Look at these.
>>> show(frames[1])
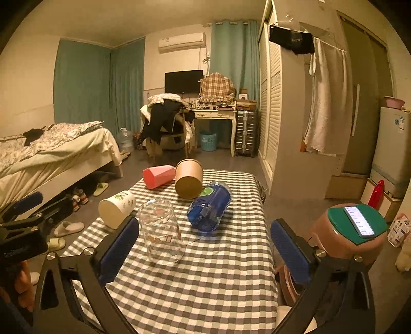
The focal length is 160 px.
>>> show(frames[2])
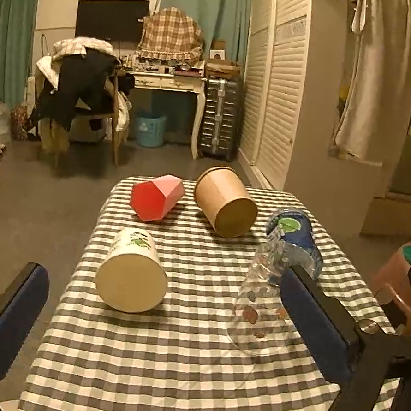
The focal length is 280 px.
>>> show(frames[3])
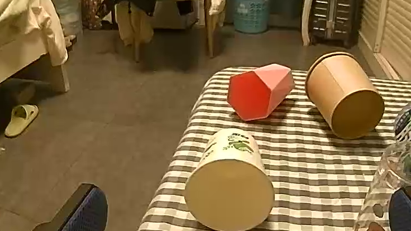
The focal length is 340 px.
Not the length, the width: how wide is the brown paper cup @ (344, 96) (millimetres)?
75 mm
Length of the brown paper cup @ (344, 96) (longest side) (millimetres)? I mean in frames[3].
It's 116 mm long.
